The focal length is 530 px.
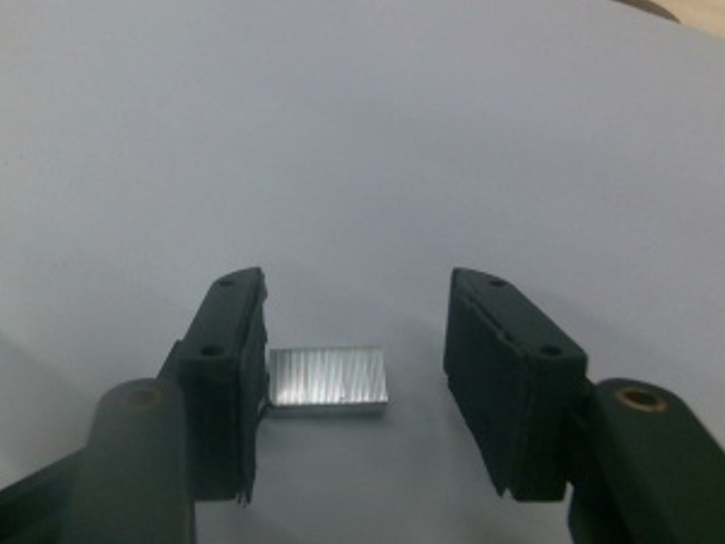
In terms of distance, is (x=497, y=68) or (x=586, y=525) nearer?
(x=586, y=525)

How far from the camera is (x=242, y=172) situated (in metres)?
0.140

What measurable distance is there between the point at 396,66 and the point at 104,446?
0.142 meters

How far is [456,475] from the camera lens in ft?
0.350

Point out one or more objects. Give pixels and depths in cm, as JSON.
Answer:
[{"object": "staple strip", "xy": [328, 381], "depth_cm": 11.0}]

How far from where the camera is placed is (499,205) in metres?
0.141

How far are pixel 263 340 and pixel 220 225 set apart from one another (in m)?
0.044

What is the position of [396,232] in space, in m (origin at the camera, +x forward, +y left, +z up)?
(0.134, -0.008, 0.010)

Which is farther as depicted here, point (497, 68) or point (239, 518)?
point (497, 68)

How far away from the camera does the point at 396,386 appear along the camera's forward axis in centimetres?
11.5

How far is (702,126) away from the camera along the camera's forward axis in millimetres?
159

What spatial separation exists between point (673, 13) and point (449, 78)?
118mm

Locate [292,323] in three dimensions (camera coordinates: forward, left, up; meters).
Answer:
(0.120, 0.016, -0.012)

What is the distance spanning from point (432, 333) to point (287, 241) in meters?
0.042

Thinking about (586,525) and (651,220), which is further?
(651,220)

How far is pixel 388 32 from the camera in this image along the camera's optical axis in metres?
0.172

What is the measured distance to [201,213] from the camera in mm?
133

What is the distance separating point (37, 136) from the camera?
0.466 ft
